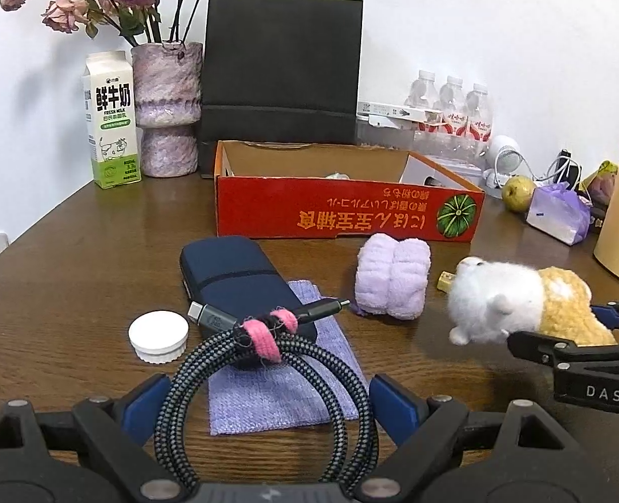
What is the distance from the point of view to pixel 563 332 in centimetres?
19.8

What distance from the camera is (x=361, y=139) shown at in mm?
633

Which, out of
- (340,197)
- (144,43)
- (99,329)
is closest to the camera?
(99,329)

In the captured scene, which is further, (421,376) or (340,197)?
(340,197)

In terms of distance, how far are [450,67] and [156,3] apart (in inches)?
21.90

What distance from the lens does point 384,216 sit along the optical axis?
422 millimetres

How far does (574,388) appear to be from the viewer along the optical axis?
150 mm

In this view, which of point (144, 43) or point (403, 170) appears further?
point (403, 170)

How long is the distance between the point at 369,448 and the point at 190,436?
10.7 cm

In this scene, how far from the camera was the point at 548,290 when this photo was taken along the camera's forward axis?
0.705 ft

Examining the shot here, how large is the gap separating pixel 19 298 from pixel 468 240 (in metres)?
0.52

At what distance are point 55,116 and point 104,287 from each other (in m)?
0.58

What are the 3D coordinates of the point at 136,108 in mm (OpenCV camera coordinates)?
(-281, -246, 546)

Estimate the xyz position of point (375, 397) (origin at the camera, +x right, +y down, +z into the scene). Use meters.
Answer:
(0.025, 0.054, 0.131)

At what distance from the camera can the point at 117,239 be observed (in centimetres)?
38.7

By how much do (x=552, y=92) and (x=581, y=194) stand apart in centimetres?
24.8

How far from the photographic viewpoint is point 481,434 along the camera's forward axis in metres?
0.09

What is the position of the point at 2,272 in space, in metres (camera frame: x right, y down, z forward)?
(-0.326, 0.015, 0.302)

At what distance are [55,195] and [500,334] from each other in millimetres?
871

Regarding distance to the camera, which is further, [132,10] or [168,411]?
[132,10]

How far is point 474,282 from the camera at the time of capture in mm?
223

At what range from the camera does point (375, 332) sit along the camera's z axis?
278 millimetres

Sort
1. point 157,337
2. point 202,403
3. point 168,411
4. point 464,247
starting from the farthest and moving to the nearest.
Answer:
point 464,247
point 157,337
point 202,403
point 168,411
